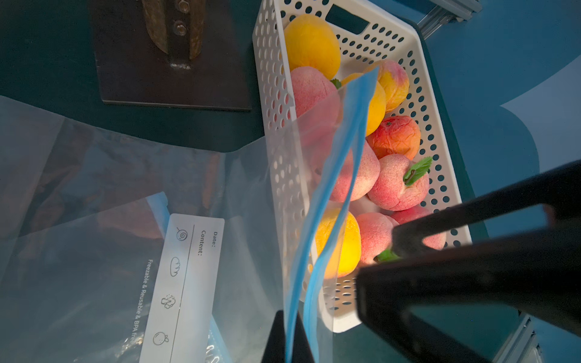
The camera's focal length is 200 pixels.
How distant is point (x=410, y=112) from point (x=102, y=230)? Report lengths in millimeters. Answer in JSON.
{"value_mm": 402}
Quick one: point (x=410, y=112) or point (x=88, y=344), which is farther out from the camera? Answer in JSON.
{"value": "point (x=410, y=112)"}
What's the range from the camera to point (x=102, y=230)? Report lengths in millimeters. Answer in JSON.
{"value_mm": 161}
Estimate the real-world distance between point (x=395, y=24) and point (x=88, y=344). Report lengths in millimeters. Answer in JSON.
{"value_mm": 459}
So how far away from us is point (x=49, y=262) in this picture? Report lengths in millimeters. Answer in JSON.
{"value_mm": 145}
Could you figure out which of point (x=395, y=24) and point (x=169, y=138) is farther away? Answer in JSON.
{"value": "point (x=395, y=24)"}
Say whether point (x=187, y=150) is located less than 330 mm from the camera that shot this. Answer in JSON.
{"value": true}
